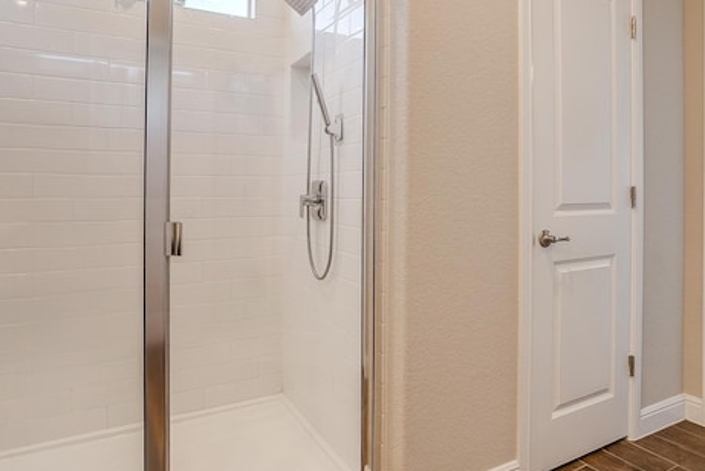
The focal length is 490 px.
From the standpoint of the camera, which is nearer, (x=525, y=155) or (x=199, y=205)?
(x=525, y=155)

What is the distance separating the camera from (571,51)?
1843 mm

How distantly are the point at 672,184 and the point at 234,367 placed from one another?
2.31m

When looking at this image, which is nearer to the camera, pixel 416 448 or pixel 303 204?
pixel 416 448

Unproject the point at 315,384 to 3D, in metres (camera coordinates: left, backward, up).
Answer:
(0.16, -2.26, -0.67)

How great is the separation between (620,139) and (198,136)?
192 cm

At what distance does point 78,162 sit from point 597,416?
2.48m

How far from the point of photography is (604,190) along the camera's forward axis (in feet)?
6.50

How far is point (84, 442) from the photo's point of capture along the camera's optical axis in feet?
7.49

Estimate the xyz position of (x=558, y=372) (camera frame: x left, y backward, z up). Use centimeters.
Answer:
(-82, -191, -54)

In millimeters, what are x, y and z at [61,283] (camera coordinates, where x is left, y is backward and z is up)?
(1275, -2248, -206)

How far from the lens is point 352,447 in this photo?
1.88 m

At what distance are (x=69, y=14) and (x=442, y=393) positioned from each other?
2.19 meters

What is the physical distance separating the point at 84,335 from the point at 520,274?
6.28 feet

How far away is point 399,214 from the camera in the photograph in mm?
1578

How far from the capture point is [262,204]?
100 inches

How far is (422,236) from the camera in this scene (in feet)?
5.22

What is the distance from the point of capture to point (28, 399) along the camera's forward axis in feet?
7.34

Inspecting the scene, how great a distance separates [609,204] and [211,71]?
6.34 ft

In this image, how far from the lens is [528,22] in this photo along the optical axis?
1.72 metres

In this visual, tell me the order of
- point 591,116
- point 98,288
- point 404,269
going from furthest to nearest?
point 98,288 → point 591,116 → point 404,269

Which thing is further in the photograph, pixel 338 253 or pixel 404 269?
pixel 338 253

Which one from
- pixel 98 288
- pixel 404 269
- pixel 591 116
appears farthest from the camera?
pixel 98 288
